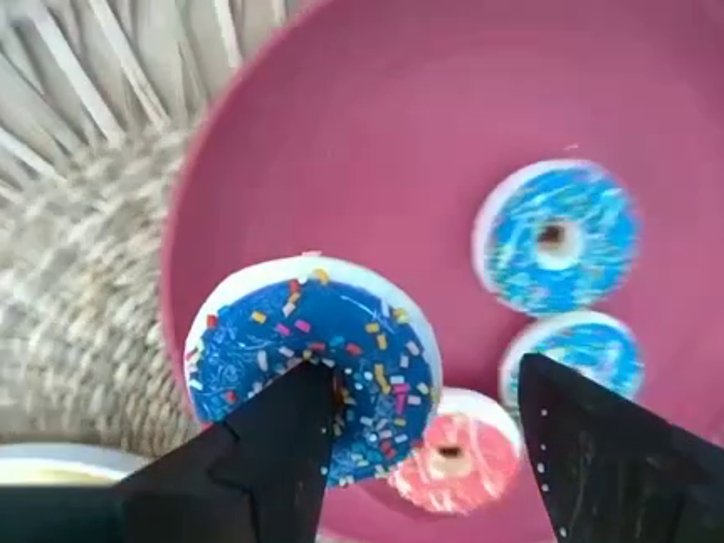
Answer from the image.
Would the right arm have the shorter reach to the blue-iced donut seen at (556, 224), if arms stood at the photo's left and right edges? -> Yes
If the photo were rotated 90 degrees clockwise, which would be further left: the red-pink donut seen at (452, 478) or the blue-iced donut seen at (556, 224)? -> The red-pink donut
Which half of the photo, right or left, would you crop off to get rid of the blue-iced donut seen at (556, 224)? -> Right
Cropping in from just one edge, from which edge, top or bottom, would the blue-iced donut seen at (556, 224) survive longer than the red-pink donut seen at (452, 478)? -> Bottom
